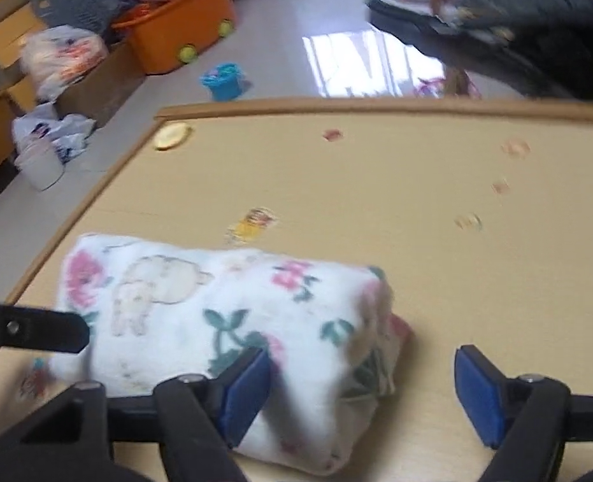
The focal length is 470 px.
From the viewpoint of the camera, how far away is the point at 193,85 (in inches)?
69.45

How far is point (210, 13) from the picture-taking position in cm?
197.3

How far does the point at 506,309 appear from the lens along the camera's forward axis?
8.03 inches

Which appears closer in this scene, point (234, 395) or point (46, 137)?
point (234, 395)

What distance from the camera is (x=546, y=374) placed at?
17.5cm

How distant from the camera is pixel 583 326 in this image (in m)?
0.183

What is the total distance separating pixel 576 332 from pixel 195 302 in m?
0.163

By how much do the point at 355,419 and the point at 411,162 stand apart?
19.4 centimetres

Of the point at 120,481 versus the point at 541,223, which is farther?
the point at 541,223

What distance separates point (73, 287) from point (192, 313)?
0.092 metres

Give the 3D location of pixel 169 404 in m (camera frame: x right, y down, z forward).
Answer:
(-0.025, 0.031, 0.084)

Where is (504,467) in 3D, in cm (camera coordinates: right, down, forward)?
(2.9, 3.3, 5.8)

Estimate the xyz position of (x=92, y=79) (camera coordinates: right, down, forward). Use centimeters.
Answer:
(-85.3, -65.0, 173.0)

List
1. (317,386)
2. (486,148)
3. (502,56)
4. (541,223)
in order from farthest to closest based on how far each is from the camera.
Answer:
(502,56), (486,148), (541,223), (317,386)

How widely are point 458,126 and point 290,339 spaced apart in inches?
9.03

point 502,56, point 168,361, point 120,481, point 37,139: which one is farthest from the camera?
point 37,139

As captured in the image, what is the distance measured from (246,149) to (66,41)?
1.791 metres

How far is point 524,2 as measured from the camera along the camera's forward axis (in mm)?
679

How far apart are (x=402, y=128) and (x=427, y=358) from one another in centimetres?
18.5

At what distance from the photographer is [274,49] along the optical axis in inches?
70.60

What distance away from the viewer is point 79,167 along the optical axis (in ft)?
5.248

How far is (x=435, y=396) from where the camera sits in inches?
7.38

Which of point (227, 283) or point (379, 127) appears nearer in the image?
point (227, 283)
